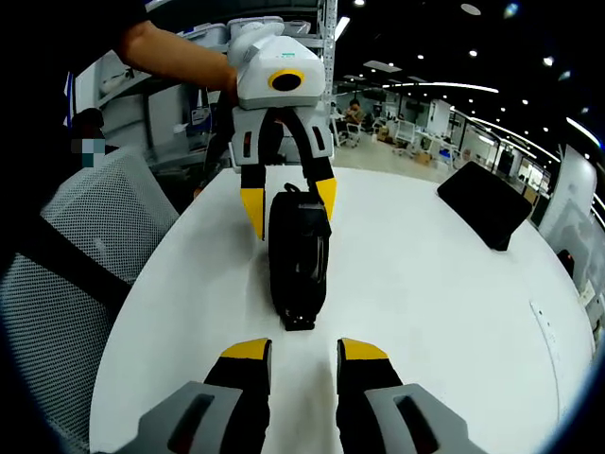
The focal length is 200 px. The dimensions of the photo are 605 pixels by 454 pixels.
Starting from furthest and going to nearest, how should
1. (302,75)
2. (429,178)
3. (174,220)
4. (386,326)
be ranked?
(429,178), (174,220), (386,326), (302,75)

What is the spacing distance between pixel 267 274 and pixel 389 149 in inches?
168.28

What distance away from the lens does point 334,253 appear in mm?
230

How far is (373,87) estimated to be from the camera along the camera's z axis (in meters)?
3.835

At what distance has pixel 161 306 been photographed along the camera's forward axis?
0.152 metres

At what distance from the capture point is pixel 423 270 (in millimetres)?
214

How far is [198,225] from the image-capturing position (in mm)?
267

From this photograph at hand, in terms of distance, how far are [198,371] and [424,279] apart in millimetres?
245

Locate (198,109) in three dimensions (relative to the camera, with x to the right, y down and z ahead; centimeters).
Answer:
(-116.2, -143.1, 160.3)

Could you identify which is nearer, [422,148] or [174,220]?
[174,220]

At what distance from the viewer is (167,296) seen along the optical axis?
16.3 centimetres

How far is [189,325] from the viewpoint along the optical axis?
14.3 cm

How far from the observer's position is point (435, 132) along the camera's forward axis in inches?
143.23

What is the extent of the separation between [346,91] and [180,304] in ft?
18.697

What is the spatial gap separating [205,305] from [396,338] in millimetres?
175

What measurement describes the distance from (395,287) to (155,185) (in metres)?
0.381

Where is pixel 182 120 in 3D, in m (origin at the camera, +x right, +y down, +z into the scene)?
(-1.508, -1.475, 1.788)

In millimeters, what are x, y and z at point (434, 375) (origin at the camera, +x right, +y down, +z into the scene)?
(110, 115, 115)

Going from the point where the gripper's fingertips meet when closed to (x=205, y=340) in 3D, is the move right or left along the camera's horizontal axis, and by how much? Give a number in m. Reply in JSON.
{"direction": "left", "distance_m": 0.087}

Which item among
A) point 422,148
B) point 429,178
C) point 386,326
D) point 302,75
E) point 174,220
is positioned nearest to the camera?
point 302,75

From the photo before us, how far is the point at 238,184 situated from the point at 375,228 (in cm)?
27.9

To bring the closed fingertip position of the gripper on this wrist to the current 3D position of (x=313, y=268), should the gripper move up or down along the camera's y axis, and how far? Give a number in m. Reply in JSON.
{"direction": "up", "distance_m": 0.043}

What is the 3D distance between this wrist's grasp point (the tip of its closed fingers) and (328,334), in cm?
3.4

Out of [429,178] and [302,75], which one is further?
[429,178]

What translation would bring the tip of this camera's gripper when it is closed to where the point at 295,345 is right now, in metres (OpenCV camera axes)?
(-0.012, 0.021, 0.017)

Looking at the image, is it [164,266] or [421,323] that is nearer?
[421,323]

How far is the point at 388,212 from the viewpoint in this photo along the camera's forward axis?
0.318 metres
